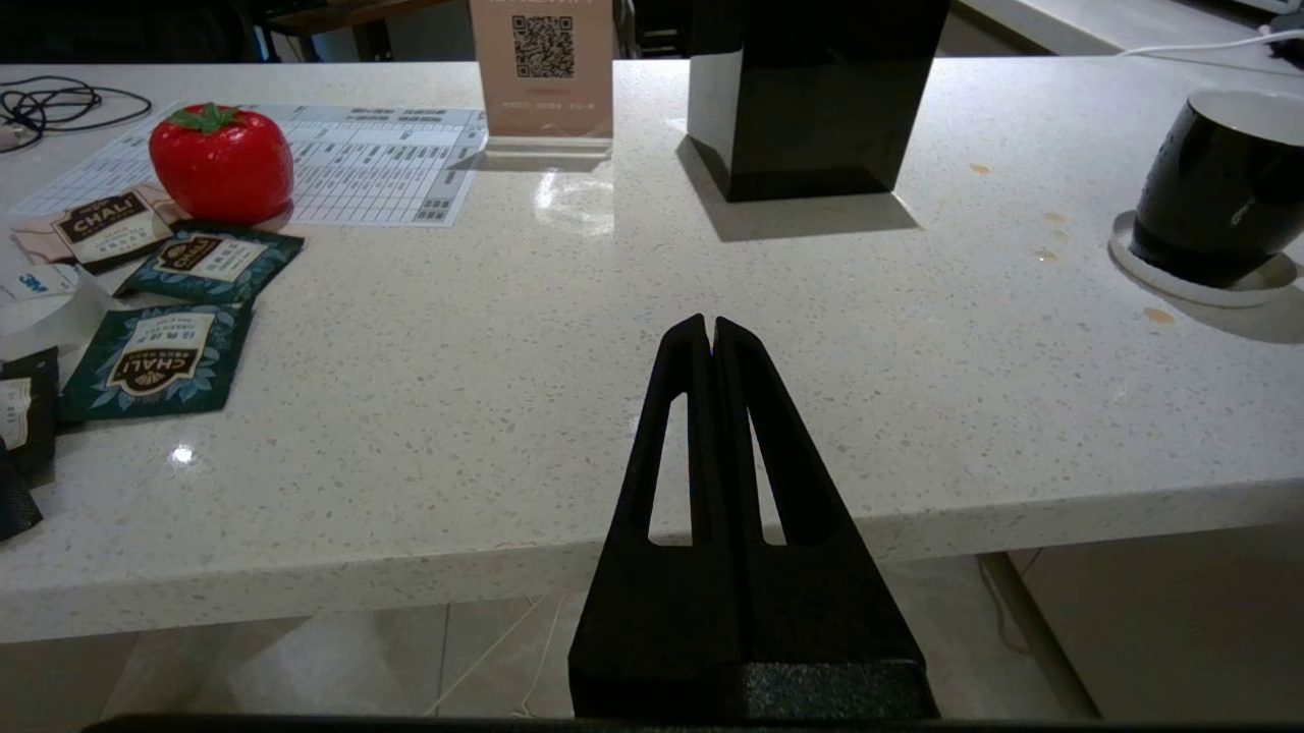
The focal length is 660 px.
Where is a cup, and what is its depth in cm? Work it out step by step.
Position in the image: (1217, 184)
Endpoints: (1209, 285), (1239, 91)
Span in pixels = sqrt((1239 - 1209)^2 + (285 - 91)^2) = 196 px
Actual span: about 12.0 cm
Distance from the camera = focal length * actual span / span in pixels = 660 * 12.0 / 196 = 40.4 cm
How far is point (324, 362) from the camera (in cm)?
34.5
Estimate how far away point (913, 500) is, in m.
0.29
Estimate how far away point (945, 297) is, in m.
0.41
